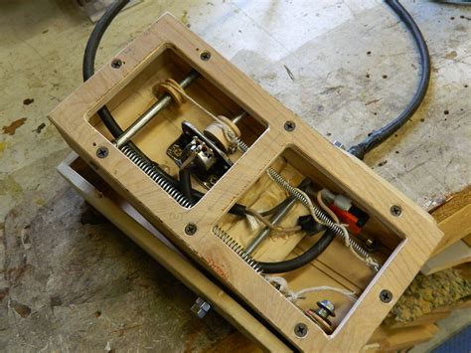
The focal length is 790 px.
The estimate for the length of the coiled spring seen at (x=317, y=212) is 14 cm.
